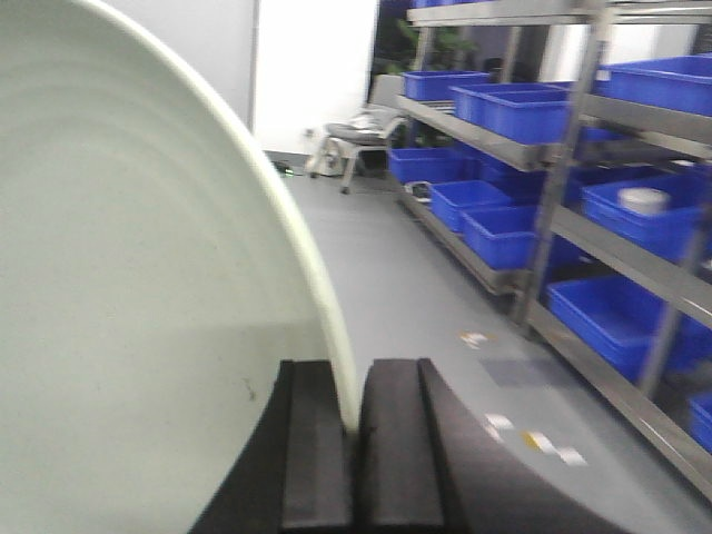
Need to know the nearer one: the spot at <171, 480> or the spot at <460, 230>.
the spot at <171, 480>
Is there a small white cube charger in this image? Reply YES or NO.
NO
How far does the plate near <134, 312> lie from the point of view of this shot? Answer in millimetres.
145 millimeters
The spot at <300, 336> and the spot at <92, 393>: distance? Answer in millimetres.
69 millimeters
